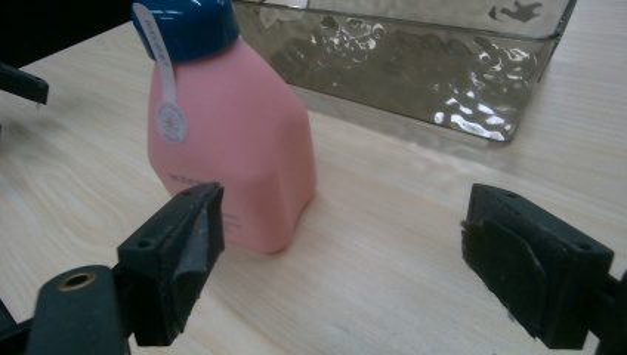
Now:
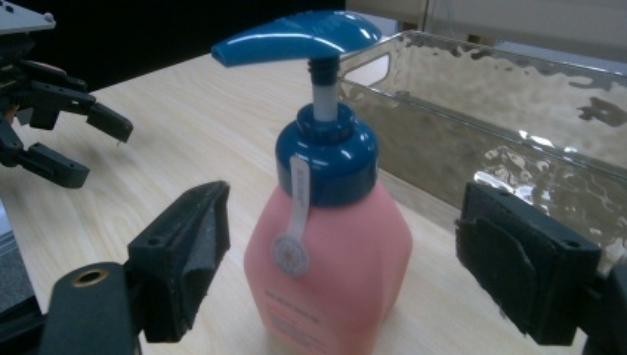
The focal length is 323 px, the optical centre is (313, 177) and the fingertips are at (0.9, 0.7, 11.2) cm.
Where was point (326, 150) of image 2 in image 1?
[175, 1]
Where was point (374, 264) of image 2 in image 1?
[252, 119]
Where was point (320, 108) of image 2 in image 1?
out of view
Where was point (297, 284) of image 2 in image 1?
[185, 149]
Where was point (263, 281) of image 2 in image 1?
[164, 164]
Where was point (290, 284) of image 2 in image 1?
[181, 153]
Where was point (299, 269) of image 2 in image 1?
[182, 132]
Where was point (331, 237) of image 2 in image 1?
[202, 93]
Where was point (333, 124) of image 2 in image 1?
out of view
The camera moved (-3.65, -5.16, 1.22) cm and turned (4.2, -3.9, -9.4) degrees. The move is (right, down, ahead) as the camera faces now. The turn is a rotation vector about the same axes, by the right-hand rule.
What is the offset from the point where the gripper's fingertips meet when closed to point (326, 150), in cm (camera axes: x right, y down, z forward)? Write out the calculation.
In image 1: (175, 1)
Lens distortion: small
Corrected for the turn = (175, 1) rotated by (-4.2, 3.9, 9.4) degrees = (231, 17)
Shift in y = 17 − 150 = -133 px
Pixels from centre = 17 − 177 = -160 px
Depth = (focal length × move down − pixels from centre × move ahead) ÷ shift = (323 × (-5.16) − (-160) × 1.22) ÷ (-133) = (-1666.68 − (-195.2)) ÷ (-133) = -1471.48 ÷ (-133) = 11.1 cm
Right of the camera = (x − centre x) × depth ÷ focal length = (326 − 313) × 11.1 ÷ 323 = 0.4 cm
Down from the camera = (y − centre y) × depth ÷ focal length = (150 − 177) × 11.1 ÷ 323 = -0.9 cm
Offset = (right, down, depth) − fingertips = (0.4, -0.9, 11.1) − (0.9, 0.7, 11.2) = (-0.5, -1.6, -0.1) cm
Between the fingers? maybe
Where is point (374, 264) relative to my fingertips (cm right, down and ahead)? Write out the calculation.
In image 1: (252, 119)
Lens distortion: small
Corrected for the turn = (252, 119) rotated by (-4.2, 3.9, 9.4) degrees = (283, 136)
Shift in y = 136 − 264 = -128 px
Pixels from centre = 136 − 177 = -41 px
Depth = (focal length × move down − pixels from centre × move ahead) ÷ shift = (323 × (-5.16) − (-41) × 1.22) ÷ (-128) = (-1666.68 − (-50.02)) ÷ (-128) = -1616.66 ÷ (-128) = 12.6 cm
Right of the camera = (x − centre x) × depth ÷ focal length = (374 − 313) × 12.6 ÷ 323 = 2.4 cm
Down from the camera = (y − centre y) × depth ÷ focal length = (264 − 177) × 12.6 ÷ 323 = 3.4 cm
Offset = (right, down, depth) − fingertips = (2.4, 3.4, 12.6) − (0.9, 0.7, 11.2) = (1.5, 2.7, 1.4) cm
Between the fingers? no
